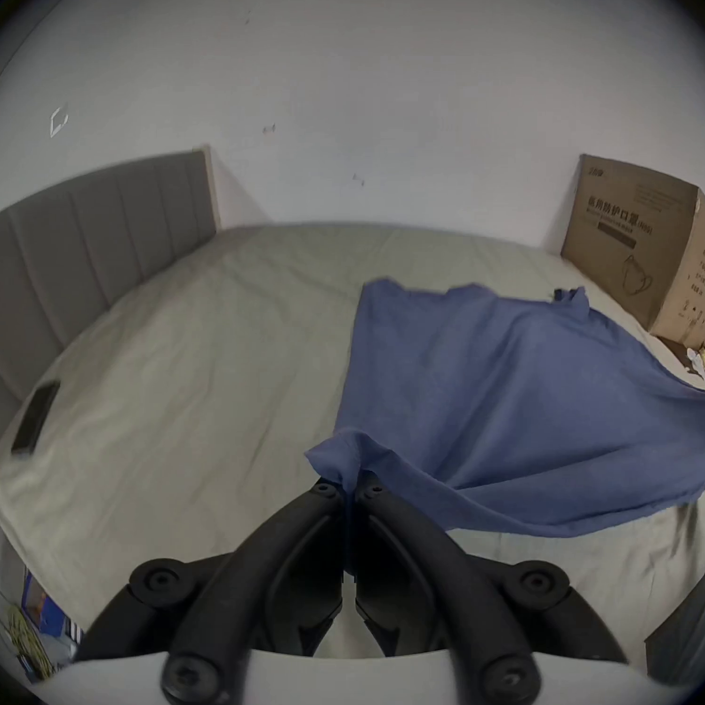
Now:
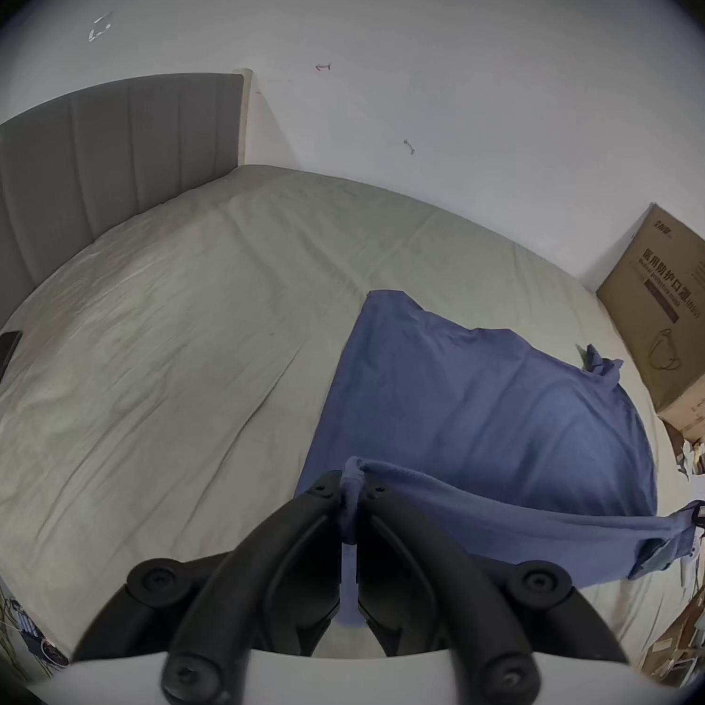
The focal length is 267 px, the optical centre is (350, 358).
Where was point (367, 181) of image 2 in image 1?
[332, 219]
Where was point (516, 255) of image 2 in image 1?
[475, 243]
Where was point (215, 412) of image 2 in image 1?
[257, 392]
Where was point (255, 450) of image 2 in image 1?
[296, 408]
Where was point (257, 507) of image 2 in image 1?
[307, 447]
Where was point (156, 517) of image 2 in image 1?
[219, 479]
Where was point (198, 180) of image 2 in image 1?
[187, 248]
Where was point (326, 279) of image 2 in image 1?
[320, 293]
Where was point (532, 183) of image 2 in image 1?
[471, 178]
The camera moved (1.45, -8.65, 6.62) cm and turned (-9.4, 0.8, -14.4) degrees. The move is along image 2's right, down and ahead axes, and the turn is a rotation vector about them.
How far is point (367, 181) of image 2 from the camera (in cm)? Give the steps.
Match in image 1: (332, 219)
Lens distortion: too large to triangulate
Depth by eye ≈ 78.6 cm
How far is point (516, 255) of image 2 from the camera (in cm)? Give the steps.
Match in image 1: (475, 243)
Lens distortion: too large to triangulate
Depth by eye ≈ 66.3 cm
